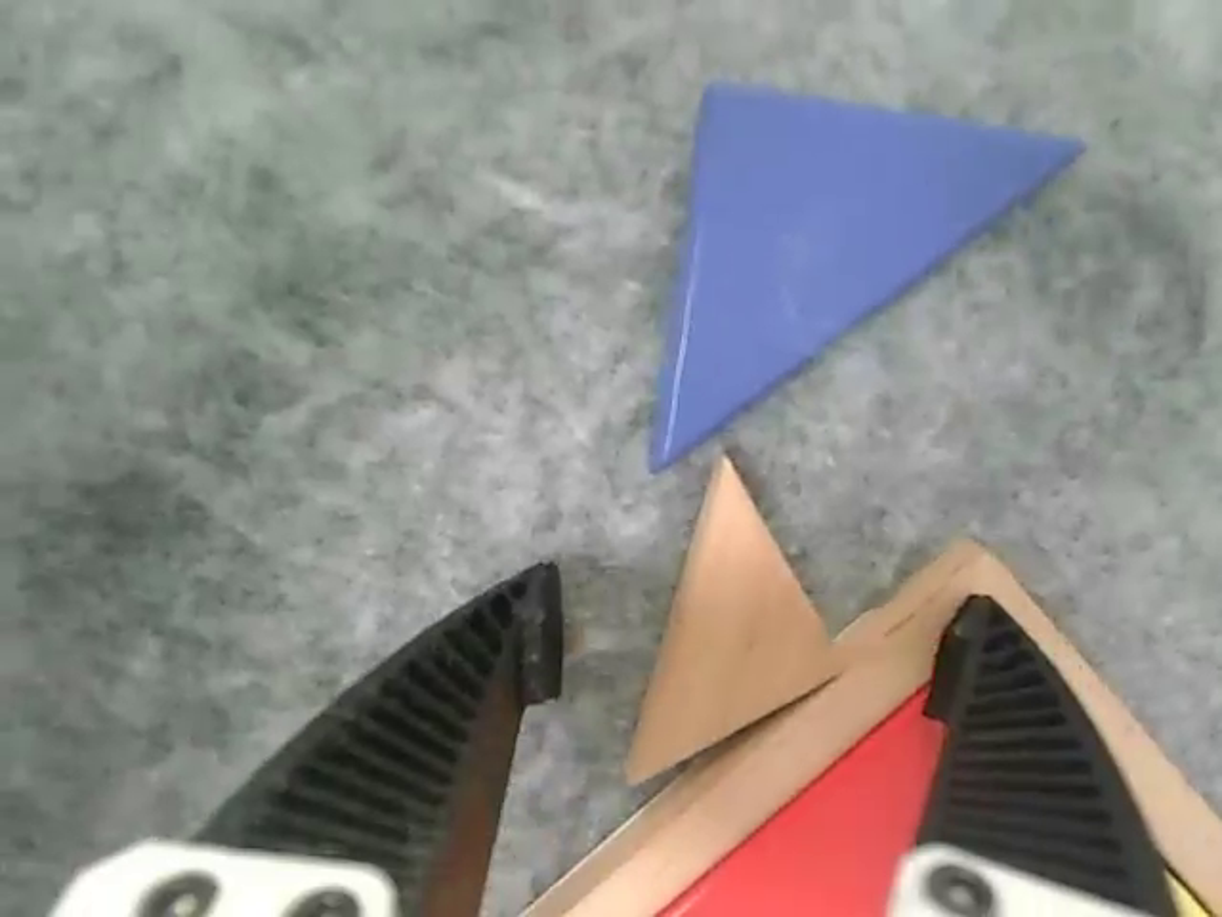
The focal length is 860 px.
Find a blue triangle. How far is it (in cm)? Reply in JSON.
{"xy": [821, 220], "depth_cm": 10.2}
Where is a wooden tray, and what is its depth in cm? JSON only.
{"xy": [869, 669], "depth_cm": 11.6}
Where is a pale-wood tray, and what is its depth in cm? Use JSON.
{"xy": [726, 803], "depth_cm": 11.6}
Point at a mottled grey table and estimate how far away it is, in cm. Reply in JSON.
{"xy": [249, 287], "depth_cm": 10.6}
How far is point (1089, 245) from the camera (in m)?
0.112
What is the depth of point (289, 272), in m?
0.106
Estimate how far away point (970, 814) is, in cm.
8.4
